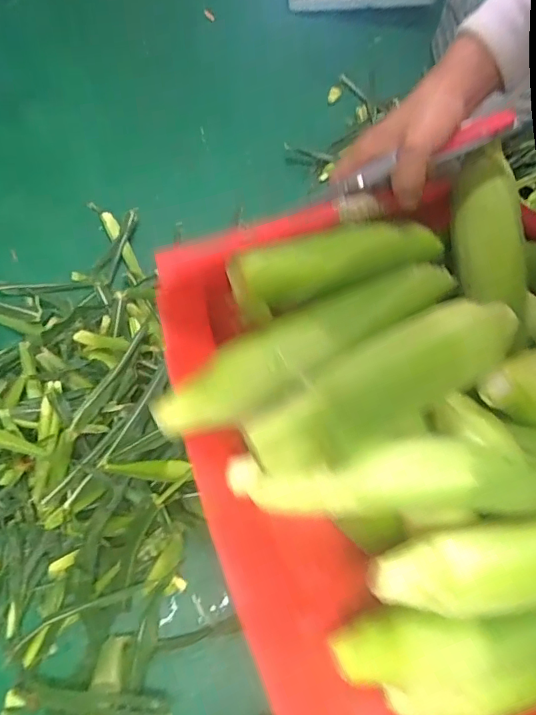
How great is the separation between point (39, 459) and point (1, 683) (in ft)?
1.38

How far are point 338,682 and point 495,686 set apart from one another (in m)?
0.11

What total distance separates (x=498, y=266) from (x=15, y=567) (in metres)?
0.94

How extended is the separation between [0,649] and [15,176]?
1272 millimetres

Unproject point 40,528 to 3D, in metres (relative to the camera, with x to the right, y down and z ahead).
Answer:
(-0.423, 0.318, 0.947)

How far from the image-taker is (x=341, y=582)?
1.311ft

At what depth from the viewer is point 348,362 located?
333mm

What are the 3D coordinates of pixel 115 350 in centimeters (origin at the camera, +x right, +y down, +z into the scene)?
(-30.2, -1.4, 100.4)

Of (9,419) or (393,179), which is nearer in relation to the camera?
(393,179)

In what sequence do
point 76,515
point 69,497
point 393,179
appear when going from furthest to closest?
point 76,515 → point 69,497 → point 393,179

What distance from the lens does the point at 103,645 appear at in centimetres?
93.4

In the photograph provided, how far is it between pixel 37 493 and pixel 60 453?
0.09m

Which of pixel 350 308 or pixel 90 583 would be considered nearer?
pixel 350 308

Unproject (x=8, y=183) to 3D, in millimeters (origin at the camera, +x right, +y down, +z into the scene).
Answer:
(-792, -530, 1555)

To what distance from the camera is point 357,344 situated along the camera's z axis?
1.119 ft

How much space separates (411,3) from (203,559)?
6.718 feet

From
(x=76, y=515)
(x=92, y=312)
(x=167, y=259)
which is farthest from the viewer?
(x=92, y=312)

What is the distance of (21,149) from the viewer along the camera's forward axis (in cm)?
156.4

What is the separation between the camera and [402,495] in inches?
12.79

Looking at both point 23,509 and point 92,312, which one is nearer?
point 23,509

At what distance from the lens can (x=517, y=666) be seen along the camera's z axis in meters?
0.36

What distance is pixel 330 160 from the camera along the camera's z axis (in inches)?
58.27

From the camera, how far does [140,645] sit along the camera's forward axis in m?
0.92
